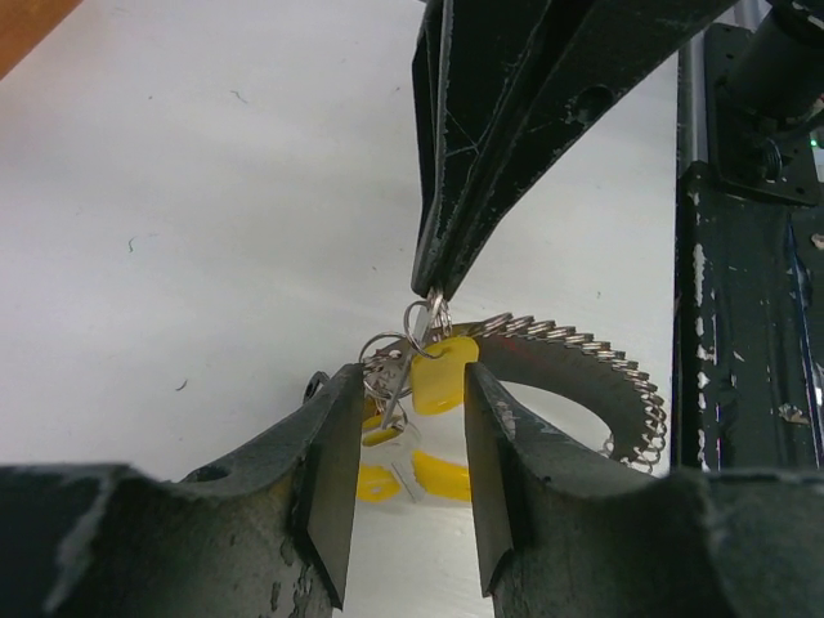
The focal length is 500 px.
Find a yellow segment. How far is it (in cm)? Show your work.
Location: (444, 479)
Endpoints: (435, 495), (446, 462)
Span in the image = sqrt((446 - 435)**2 + (495 - 462)**2) = 35 px
Real span ~ 1.5 cm
Depth = focal length * real span / span in the image = 500 * 1.5 / 35 = 21.4 cm
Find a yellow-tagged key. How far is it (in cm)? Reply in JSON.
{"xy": [435, 379], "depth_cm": 16.3}
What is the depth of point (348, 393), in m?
0.116
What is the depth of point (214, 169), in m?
0.312
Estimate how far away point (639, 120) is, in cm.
37.1
